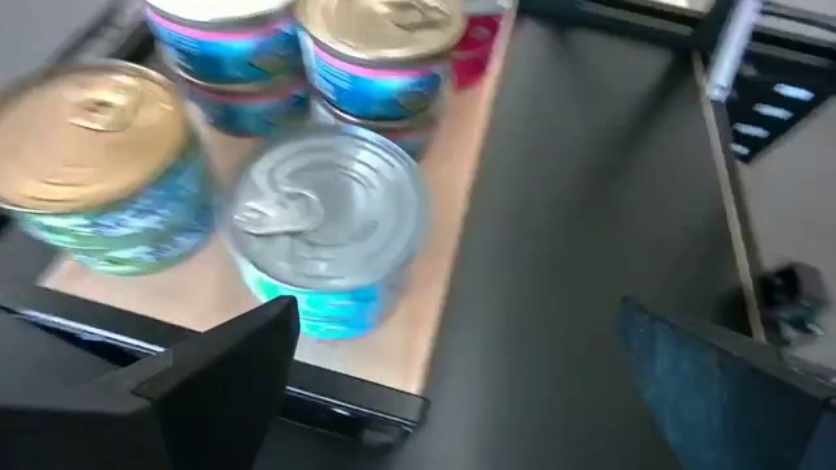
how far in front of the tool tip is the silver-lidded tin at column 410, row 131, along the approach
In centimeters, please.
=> 15.8cm forward.
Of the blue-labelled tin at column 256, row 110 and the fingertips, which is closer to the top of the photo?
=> The blue-labelled tin at column 256, row 110 is closer to the top edge than the fingertips.
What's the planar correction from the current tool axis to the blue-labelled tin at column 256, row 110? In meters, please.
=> Move the gripper 0.111m left and 0.042m up.
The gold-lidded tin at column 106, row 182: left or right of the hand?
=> From what I can see, left.
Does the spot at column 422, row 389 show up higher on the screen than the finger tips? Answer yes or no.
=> No.
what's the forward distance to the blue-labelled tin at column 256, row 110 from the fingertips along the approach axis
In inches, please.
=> The blue-labelled tin at column 256, row 110: 6.7in.
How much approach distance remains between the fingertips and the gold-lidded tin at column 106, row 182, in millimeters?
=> It's 76mm.
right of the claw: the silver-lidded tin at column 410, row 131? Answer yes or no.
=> No.
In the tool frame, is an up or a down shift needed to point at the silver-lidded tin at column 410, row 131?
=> Move the gripper up.
